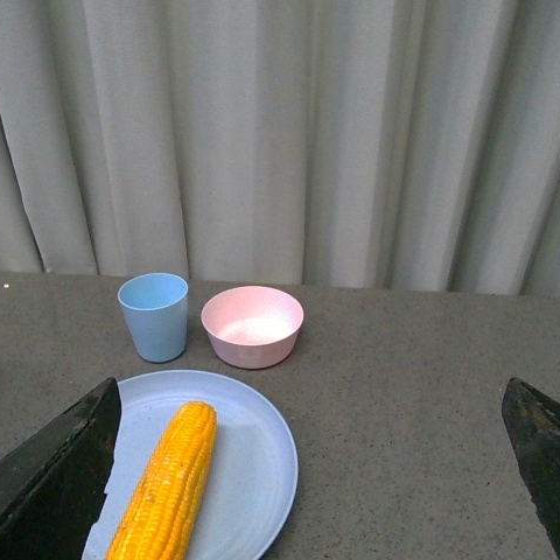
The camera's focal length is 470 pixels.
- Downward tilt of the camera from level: 30°
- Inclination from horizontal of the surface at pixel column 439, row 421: 0°
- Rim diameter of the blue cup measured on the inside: 7.2 cm
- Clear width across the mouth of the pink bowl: 11.2 cm
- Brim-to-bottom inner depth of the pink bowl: 4.3 cm
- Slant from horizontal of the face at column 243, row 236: 85°
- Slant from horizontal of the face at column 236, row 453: 1°
